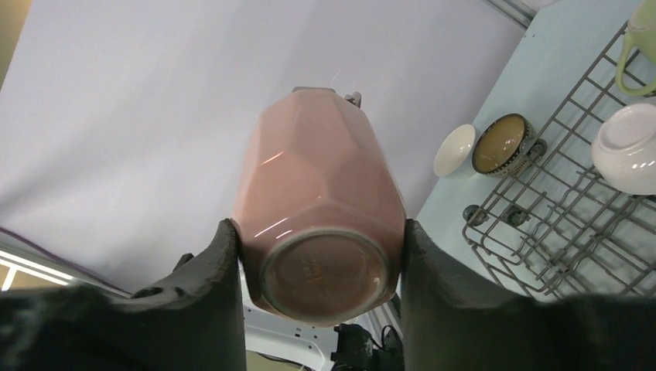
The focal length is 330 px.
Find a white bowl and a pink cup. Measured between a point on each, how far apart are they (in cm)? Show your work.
White bowl: at (628, 148), depth ≈ 34.3 cm
Pink cup: at (321, 194), depth ≈ 11.6 cm
Difference in the image plane ≈ 31.7 cm
Depth difference = 34.3 - 11.6 = 22.7 cm
Total distance = √(difference in the image plane² + depth difference²) = √(31.7² + 22.7²) = 39.0 cm
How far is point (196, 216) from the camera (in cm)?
80.0
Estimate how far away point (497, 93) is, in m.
0.737
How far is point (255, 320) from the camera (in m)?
0.536
